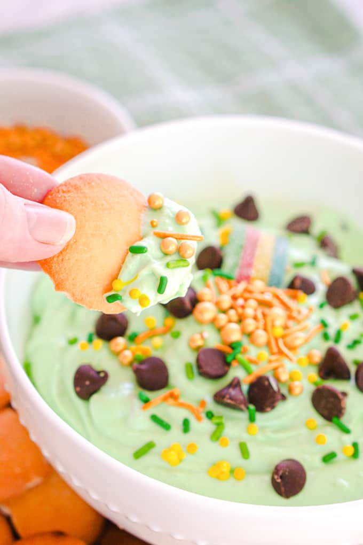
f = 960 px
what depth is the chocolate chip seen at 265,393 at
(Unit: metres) Around 0.286 m.
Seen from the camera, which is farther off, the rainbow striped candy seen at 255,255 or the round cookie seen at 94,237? The rainbow striped candy is further.
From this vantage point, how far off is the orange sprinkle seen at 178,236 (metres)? Depth: 0.262 m.
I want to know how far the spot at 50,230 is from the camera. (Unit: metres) That's 0.250 m.
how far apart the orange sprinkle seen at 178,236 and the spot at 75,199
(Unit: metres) 0.032 m or so.
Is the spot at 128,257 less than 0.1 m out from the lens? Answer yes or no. no
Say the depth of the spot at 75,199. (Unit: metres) That's 0.268 m.
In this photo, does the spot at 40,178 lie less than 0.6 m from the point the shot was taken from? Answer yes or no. yes
